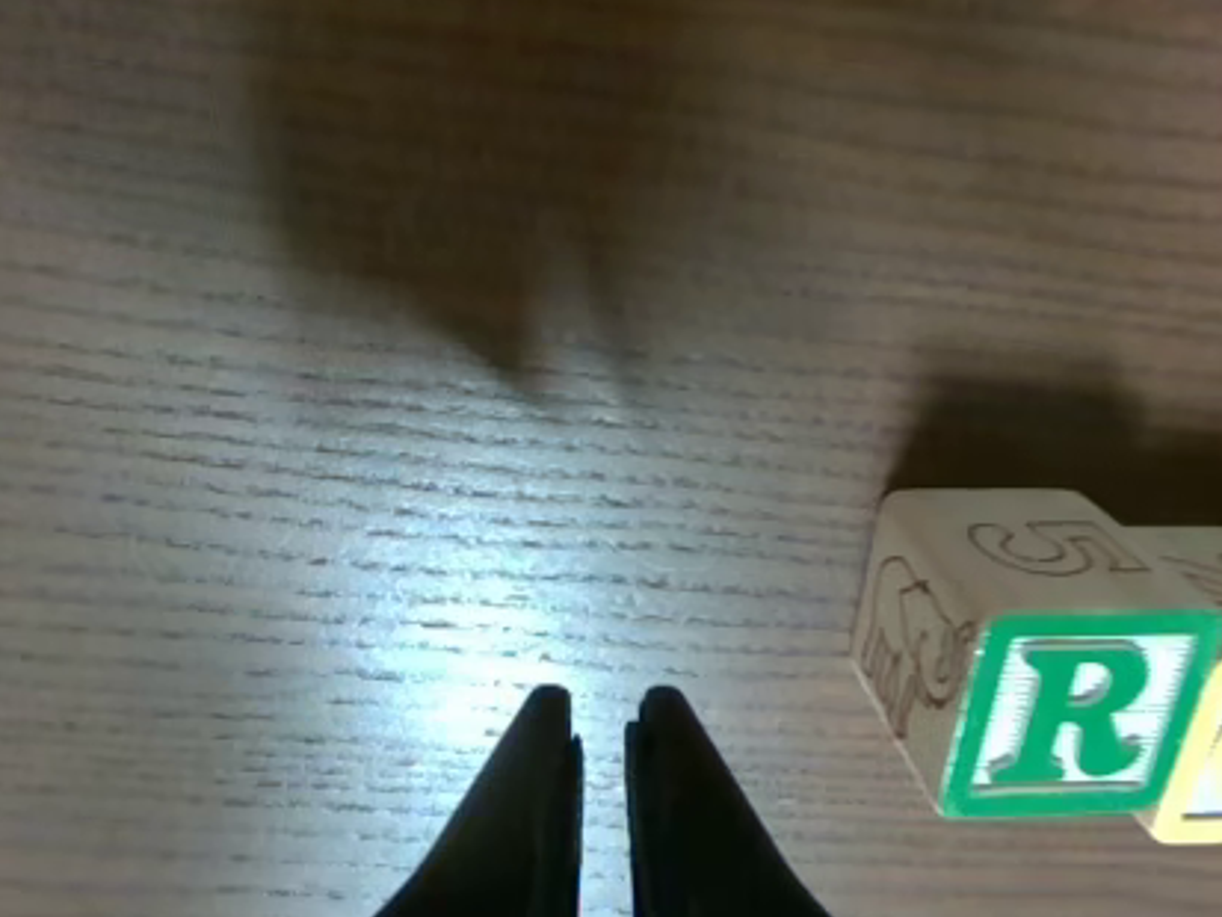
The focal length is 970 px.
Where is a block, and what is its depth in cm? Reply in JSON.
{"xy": [1034, 637], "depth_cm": 10.7}
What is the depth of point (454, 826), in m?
0.07
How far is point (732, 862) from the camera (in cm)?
6.1
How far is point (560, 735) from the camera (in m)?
0.08
